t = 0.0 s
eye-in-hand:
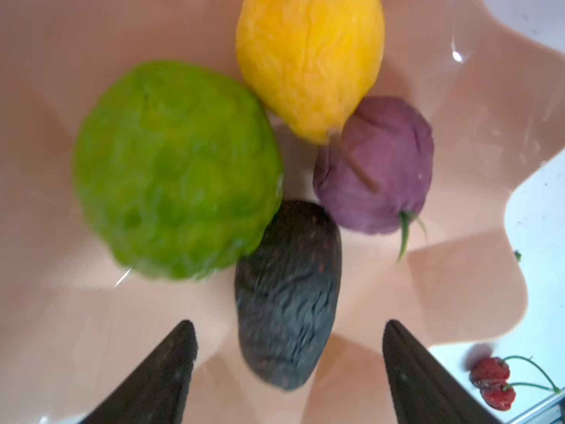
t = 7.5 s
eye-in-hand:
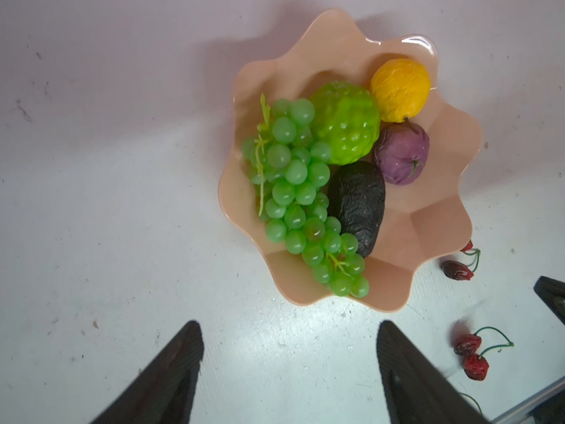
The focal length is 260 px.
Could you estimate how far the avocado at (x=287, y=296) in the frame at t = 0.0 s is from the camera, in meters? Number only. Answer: 0.109
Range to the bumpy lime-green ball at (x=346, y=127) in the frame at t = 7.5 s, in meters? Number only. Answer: 0.215
